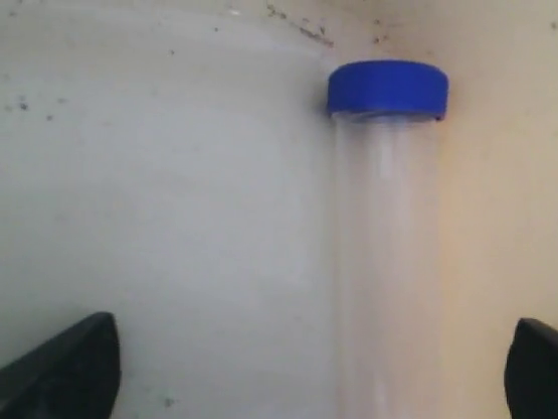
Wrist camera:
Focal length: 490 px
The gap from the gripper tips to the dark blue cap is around seven centimetres.
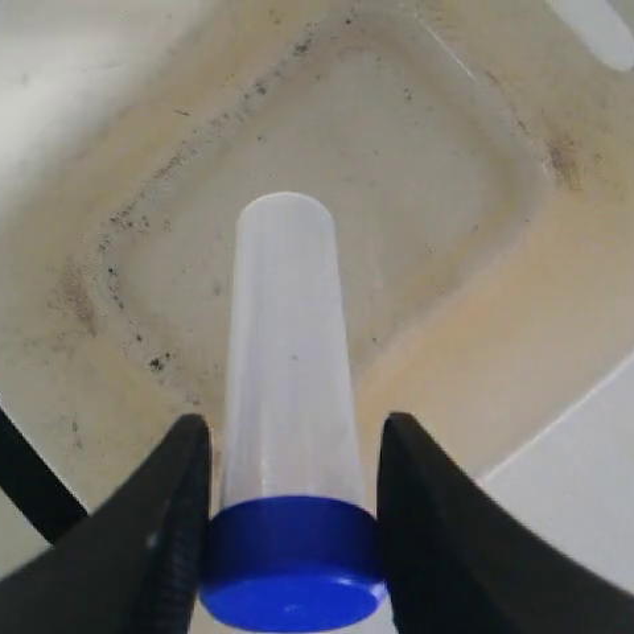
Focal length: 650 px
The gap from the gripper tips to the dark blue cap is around two centimetres.
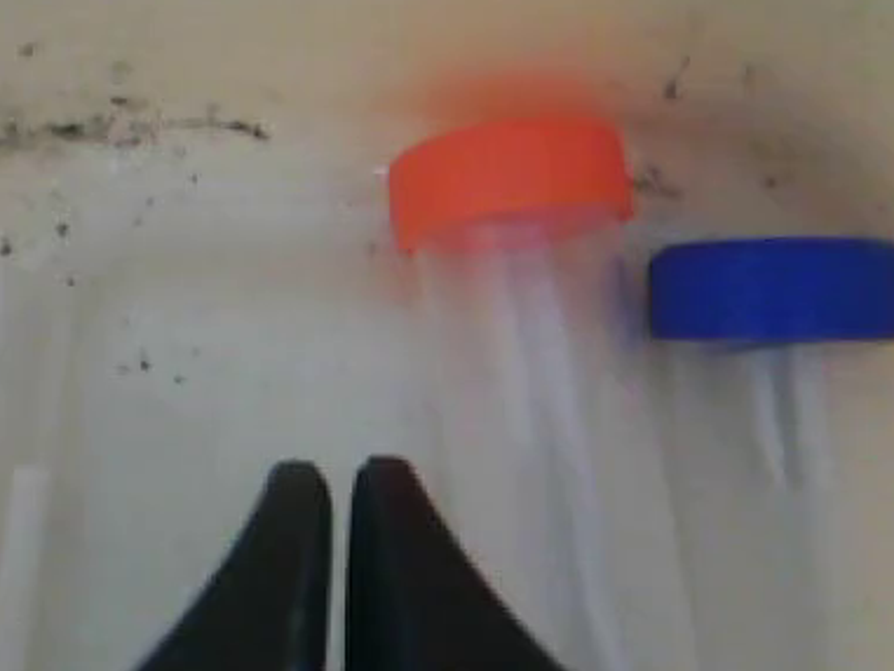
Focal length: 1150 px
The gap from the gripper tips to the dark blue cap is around seven centimetres.
